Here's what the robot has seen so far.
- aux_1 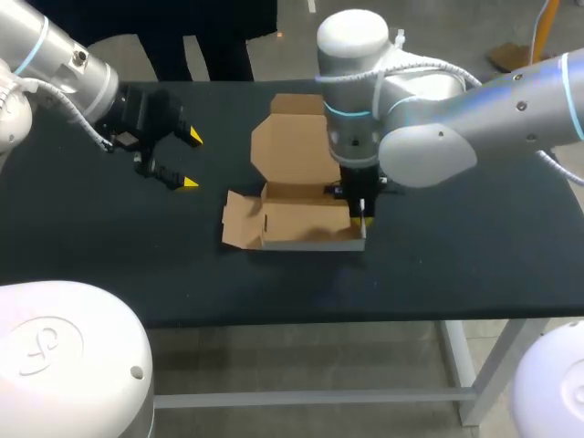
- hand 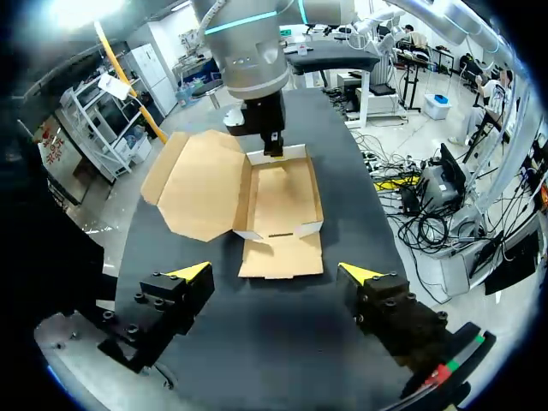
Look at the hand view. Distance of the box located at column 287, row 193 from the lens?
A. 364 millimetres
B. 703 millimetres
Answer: A
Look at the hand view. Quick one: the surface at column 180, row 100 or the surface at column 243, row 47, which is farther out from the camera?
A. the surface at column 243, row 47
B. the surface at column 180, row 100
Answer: B
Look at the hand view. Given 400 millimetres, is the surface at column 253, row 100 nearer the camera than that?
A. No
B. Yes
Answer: B
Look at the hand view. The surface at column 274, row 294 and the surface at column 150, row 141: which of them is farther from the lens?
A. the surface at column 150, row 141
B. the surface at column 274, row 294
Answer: A
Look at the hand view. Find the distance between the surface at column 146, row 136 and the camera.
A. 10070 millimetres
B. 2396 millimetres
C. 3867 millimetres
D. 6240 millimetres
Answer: B
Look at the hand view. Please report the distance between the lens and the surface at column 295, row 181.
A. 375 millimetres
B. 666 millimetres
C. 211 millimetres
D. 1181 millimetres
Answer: A
